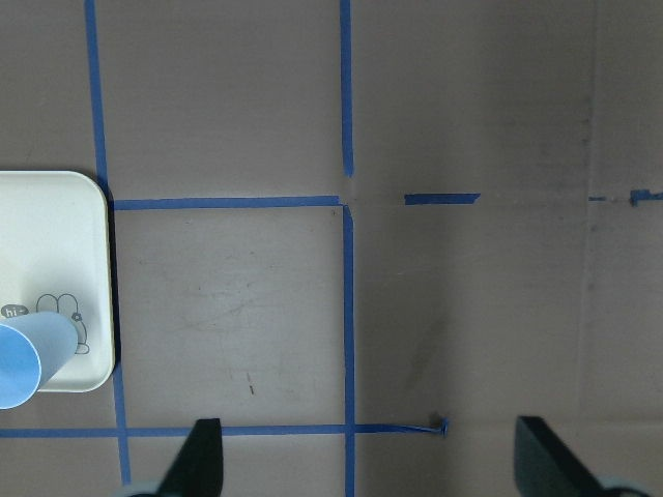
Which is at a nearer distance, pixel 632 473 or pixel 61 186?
pixel 61 186

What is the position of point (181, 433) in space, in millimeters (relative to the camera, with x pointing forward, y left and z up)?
(508, 163, -197)

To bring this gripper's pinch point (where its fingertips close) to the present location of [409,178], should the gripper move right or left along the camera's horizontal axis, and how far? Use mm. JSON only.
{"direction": "right", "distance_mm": 61}

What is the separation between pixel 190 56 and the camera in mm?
457

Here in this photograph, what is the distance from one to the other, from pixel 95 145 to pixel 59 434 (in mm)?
307

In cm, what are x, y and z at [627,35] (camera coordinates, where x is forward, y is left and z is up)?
(45.6, -27.9, 20.3)

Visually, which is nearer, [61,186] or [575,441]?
[61,186]

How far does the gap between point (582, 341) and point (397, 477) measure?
0.798 ft

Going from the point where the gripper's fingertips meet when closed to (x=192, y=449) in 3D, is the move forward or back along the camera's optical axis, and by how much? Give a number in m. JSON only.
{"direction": "back", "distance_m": 0.037}

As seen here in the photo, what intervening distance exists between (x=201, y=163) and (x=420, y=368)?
0.998 feet

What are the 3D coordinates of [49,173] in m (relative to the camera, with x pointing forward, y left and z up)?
(0.465, 0.279, 0.073)

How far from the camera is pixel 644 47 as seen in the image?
457 mm

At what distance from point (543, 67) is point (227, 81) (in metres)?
0.304

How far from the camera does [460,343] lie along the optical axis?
49.5cm

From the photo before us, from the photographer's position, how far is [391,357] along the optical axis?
0.497 m

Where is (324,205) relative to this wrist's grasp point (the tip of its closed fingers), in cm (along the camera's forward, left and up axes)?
(31.6, 2.3, 10.1)

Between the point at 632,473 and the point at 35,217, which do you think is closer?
the point at 35,217

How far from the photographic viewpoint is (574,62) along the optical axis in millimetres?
459

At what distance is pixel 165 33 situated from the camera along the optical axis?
45.4 cm

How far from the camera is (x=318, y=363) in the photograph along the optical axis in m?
0.498

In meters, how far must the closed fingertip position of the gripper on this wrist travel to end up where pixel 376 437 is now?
0.378

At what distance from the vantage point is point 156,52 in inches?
17.98

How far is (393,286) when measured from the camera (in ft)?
1.599

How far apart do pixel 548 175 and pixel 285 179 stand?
260 millimetres

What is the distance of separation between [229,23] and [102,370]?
0.369 metres
